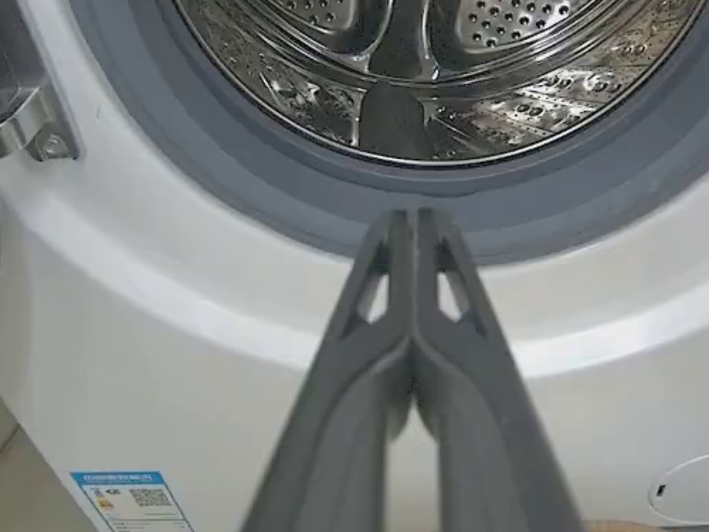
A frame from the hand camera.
In terms of distance from the camera, does the spot at pixel [247, 450] exceed the spot at pixel [122, 19]? True or false?
Answer:
true
Who is nearer to the camera, the spot at pixel [678, 254] or the spot at pixel [204, 379]?
Answer:
the spot at pixel [678, 254]
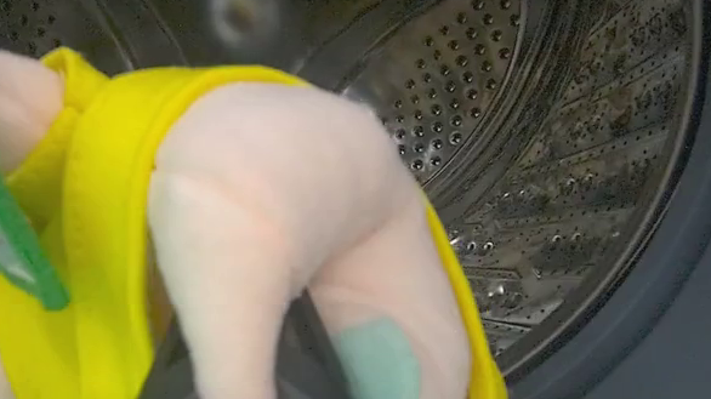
In terms of distance from the camera, does the spot at pixel [608, 268] exceed the spot at pixel [204, 18]? True or false?
Answer:
false
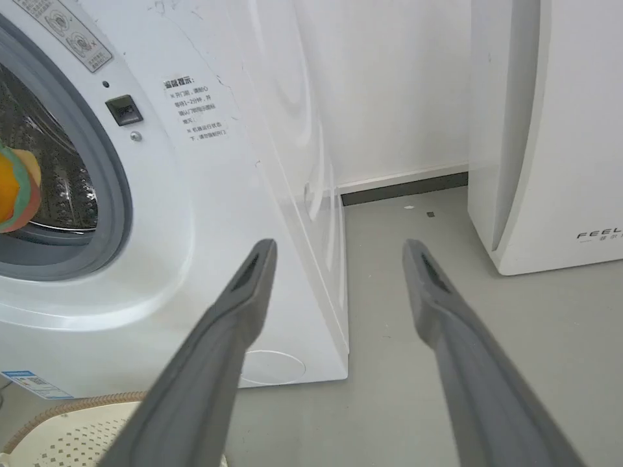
In terms of distance from the camera, does the spot at pixel [165, 156] exceed the spot at pixel [300, 250]? True or false?
Answer:
false
